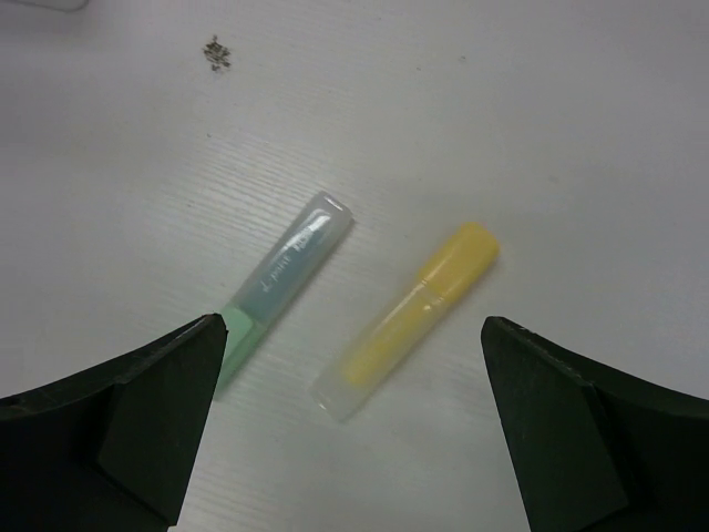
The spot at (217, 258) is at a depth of 22.9 centimeters.
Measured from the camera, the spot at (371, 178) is 23.4 centimeters away.
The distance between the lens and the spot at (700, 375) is 21.6 centimeters.
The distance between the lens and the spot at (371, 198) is 23.3 centimeters.
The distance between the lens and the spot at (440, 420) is 21.5 centimeters.
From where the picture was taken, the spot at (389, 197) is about 23.3 centimeters away.
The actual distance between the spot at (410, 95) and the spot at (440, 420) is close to 17.3 centimeters.
